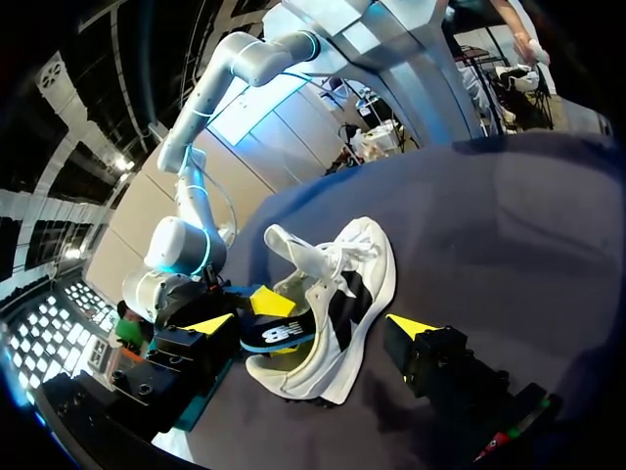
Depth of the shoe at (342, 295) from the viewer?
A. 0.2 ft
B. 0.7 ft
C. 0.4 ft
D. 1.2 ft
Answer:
B
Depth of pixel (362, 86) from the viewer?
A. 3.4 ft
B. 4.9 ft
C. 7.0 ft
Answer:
C
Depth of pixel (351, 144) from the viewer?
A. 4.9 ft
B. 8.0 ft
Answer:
B
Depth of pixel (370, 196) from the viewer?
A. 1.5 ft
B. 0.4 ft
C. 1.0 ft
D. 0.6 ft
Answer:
A
